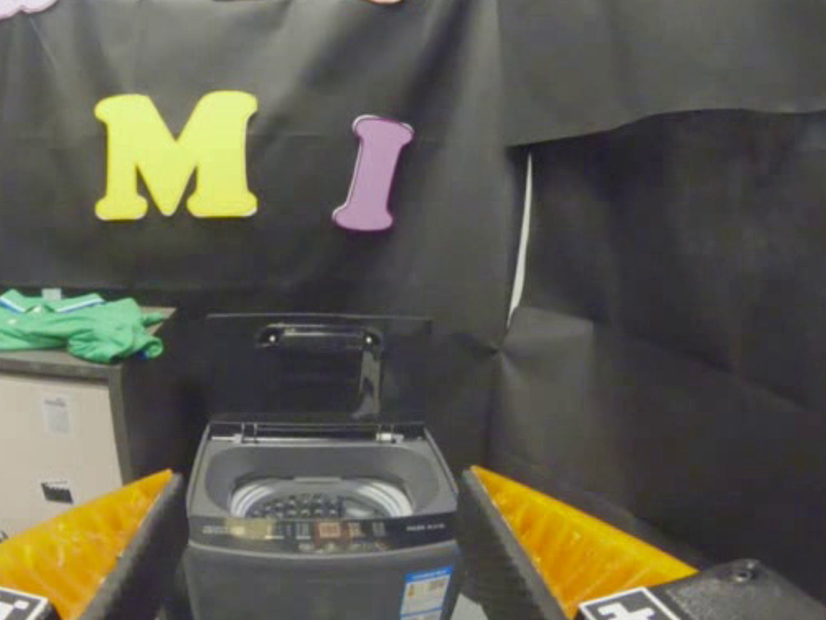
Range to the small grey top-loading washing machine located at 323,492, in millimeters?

From the lens, the small grey top-loading washing machine located at 323,492 is about 804 mm away.

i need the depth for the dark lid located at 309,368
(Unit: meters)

Relative to the camera, the dark lid located at 309,368 sits at a depth of 0.827 m.

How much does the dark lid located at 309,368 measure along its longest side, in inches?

The span of the dark lid located at 309,368 along its longest direction is 13.5 in.

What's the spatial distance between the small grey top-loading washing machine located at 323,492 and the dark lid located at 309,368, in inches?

Straight-line distance, the small grey top-loading washing machine located at 323,492 to the dark lid located at 309,368: 9.5 in.

